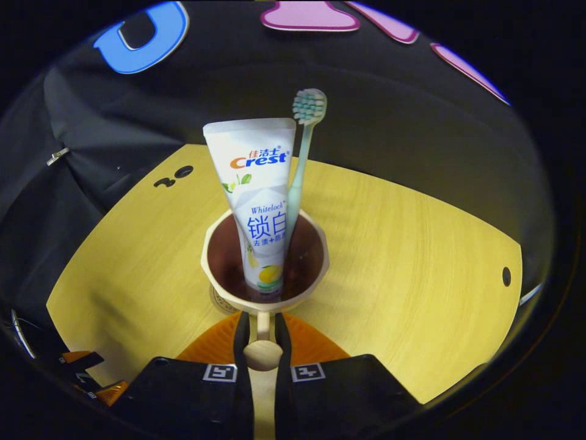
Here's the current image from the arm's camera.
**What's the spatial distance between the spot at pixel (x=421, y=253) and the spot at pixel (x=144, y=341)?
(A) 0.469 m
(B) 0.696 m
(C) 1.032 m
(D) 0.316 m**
(A) 0.469 m

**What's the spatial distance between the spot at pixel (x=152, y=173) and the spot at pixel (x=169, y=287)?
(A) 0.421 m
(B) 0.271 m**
(A) 0.421 m

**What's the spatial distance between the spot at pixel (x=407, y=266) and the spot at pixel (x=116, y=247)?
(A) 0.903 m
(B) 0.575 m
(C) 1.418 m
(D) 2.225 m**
(B) 0.575 m

